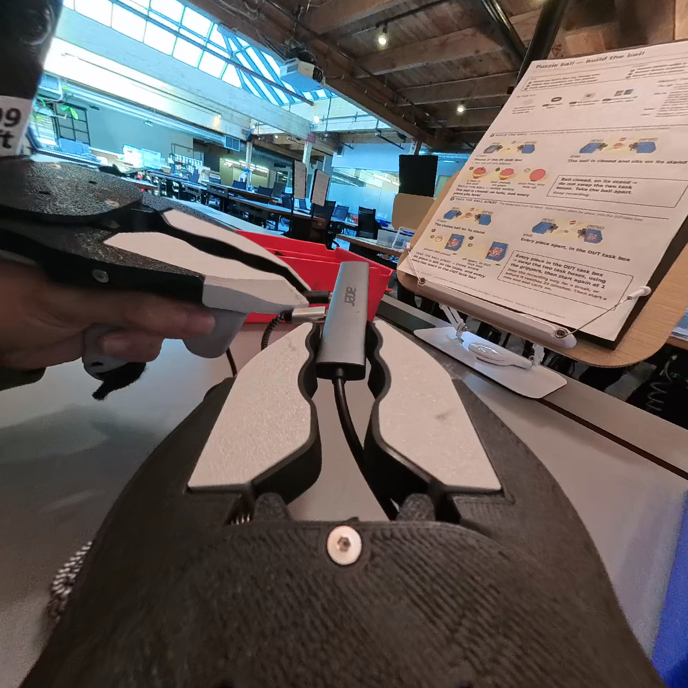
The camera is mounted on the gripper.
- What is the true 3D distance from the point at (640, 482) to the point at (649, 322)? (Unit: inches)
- approximately 6 inches
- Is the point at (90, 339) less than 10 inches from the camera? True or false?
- true
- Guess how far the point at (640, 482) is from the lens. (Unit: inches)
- approximately 11 inches
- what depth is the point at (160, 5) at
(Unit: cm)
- approximately 471 centimetres
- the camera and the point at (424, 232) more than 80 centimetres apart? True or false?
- false
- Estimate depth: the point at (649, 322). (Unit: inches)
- approximately 12 inches
